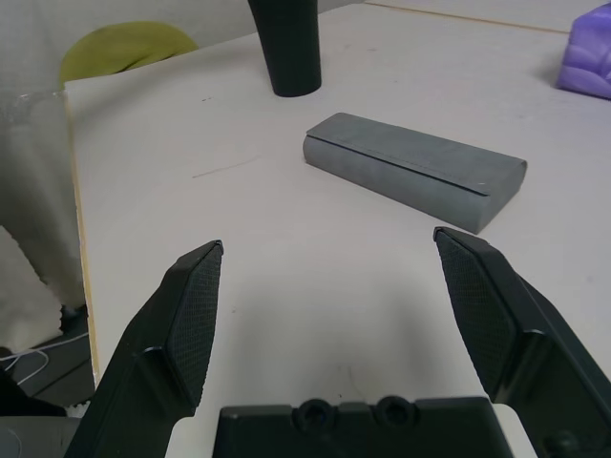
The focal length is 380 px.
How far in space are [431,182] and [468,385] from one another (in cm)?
12.8

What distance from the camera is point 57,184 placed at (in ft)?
3.339

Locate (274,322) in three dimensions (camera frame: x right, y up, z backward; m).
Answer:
(-0.015, -0.053, -0.212)

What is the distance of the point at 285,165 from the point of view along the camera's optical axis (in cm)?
33.3

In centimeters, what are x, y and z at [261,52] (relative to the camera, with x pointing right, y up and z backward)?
(-6.5, 28.3, -59.9)

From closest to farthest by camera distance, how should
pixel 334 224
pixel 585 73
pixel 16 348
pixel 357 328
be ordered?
pixel 357 328 < pixel 334 224 < pixel 585 73 < pixel 16 348

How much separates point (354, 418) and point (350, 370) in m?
0.132

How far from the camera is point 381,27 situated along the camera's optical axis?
60.9cm

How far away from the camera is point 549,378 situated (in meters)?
0.077

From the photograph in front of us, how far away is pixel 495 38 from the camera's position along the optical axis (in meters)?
0.493

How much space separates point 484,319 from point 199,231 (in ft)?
0.742

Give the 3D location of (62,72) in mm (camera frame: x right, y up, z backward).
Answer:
(-549, 362, -851)

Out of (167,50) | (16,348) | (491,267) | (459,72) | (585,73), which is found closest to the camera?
(491,267)

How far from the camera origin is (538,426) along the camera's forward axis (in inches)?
3.14

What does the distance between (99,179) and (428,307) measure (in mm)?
325

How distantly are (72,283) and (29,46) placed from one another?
680 mm

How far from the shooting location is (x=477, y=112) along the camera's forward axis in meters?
0.355

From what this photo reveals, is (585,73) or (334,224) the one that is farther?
(585,73)

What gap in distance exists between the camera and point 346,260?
0.785ft

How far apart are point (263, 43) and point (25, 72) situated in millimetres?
826

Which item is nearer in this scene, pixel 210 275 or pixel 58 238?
pixel 210 275

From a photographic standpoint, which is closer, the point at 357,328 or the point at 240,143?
the point at 357,328

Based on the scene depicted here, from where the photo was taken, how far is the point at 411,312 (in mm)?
205
